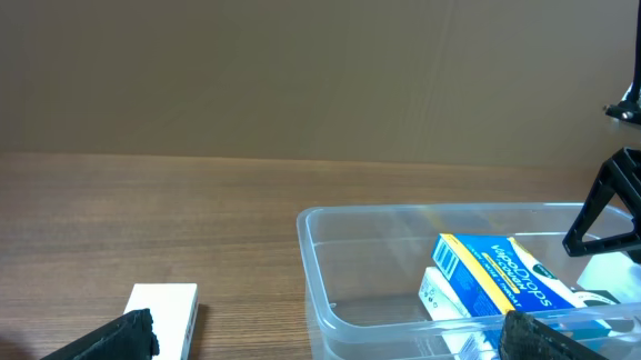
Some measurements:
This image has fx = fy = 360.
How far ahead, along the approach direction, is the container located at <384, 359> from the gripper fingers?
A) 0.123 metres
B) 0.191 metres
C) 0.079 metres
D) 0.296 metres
C) 0.079 metres
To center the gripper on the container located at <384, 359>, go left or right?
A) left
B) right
B) right
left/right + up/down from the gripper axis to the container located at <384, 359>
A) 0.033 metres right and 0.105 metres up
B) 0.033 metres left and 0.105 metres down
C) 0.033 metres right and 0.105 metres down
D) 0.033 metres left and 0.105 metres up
C) 0.033 metres right and 0.105 metres down
